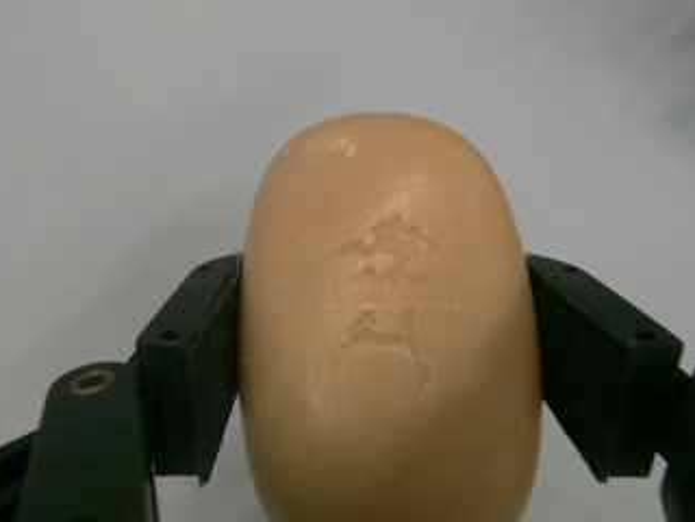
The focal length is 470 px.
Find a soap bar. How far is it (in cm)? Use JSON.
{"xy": [392, 364], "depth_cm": 7.3}
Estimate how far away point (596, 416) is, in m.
0.07
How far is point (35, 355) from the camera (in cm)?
16.2
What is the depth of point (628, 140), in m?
0.21
